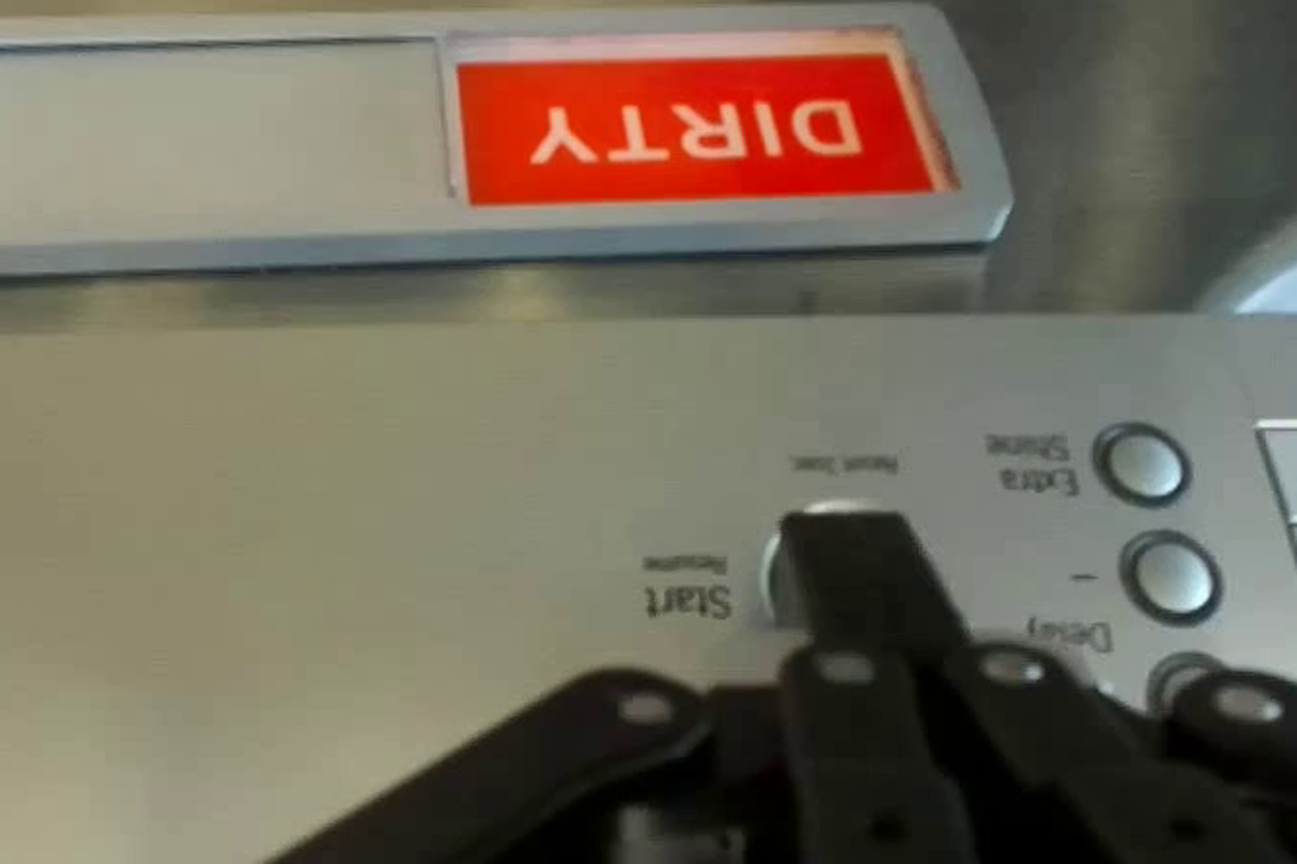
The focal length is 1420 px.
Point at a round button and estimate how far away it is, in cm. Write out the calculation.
Pixel: (1144, 468)
Edge pixels: (1099, 443), (1185, 486)
Size in the image = sqrt((1185 - 1099)**2 + (486 - 443)**2) = 96 px
Real size ~ 1.2 cm
Depth = focal length * real size / size in the image = 1420 * 1.2 / 96 = 17.8 cm
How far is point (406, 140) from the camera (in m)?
0.224
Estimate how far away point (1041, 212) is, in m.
0.234
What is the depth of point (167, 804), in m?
0.164
